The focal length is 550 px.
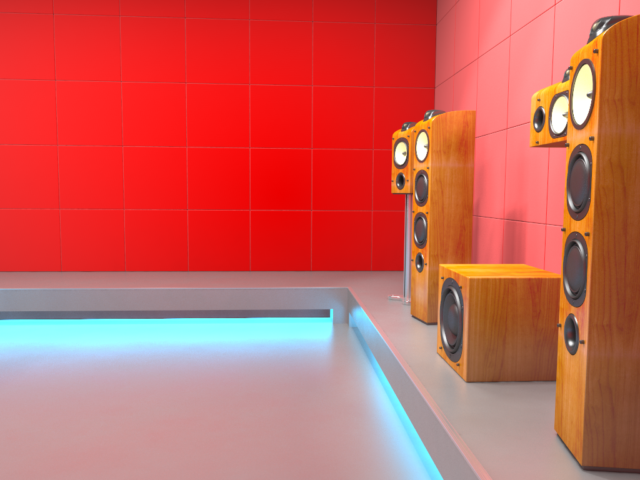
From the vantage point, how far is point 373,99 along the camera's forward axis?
4.49 meters

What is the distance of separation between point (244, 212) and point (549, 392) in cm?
310

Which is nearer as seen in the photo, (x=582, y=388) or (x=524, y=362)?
(x=582, y=388)

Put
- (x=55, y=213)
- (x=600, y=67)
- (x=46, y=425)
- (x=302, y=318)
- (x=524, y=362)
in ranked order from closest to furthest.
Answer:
(x=600, y=67)
(x=524, y=362)
(x=46, y=425)
(x=302, y=318)
(x=55, y=213)

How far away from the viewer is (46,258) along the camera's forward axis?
442 cm

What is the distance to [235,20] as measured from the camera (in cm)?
436

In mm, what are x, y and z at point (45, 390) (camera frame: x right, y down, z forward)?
(-1226, 674, 2474)

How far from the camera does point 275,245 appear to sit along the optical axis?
4.53 metres

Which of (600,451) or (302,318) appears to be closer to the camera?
(600,451)

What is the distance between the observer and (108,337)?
11.1 ft

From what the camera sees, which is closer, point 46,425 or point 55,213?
point 46,425

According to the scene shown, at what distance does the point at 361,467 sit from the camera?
1.80 metres

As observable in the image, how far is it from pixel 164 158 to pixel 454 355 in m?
3.15

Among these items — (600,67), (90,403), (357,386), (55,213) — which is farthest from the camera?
(55,213)

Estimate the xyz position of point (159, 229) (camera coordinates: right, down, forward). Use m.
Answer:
(-1.29, -0.08, 4.46)

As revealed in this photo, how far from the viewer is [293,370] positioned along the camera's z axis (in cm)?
278

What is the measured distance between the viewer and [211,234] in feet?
14.7

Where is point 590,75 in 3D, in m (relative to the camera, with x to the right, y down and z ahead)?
(0.63, -0.39, 1.30)

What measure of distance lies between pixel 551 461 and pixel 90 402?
183cm

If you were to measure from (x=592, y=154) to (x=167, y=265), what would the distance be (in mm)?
3749

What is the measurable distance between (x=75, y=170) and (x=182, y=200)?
86 centimetres

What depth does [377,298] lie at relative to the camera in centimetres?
339

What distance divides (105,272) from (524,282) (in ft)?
11.5
